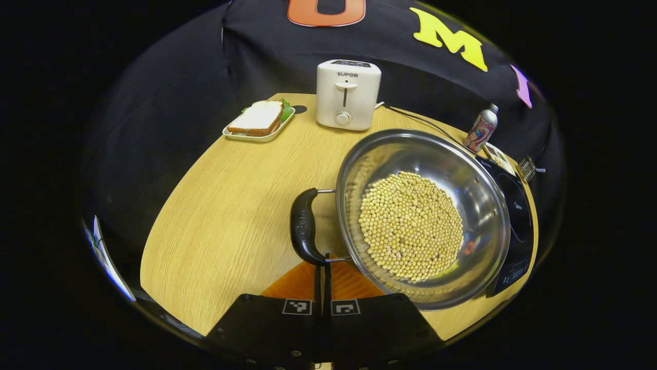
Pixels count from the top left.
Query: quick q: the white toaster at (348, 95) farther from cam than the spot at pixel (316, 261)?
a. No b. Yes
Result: b. Yes
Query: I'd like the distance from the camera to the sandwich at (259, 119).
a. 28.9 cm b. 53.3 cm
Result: a. 28.9 cm
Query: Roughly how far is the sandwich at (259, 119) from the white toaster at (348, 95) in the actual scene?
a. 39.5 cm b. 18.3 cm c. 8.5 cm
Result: b. 18.3 cm
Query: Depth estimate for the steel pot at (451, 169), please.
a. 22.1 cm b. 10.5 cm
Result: a. 22.1 cm
